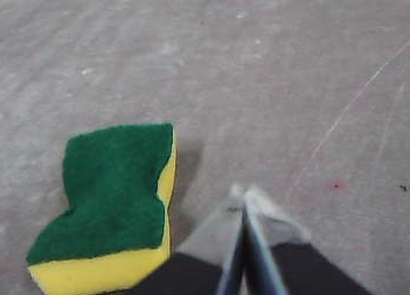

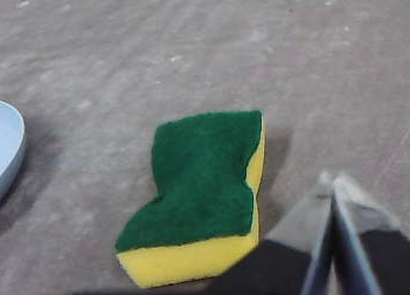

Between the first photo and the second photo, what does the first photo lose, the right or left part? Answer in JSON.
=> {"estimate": "left"}
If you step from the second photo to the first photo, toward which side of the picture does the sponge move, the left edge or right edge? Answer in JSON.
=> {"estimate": "left edge"}
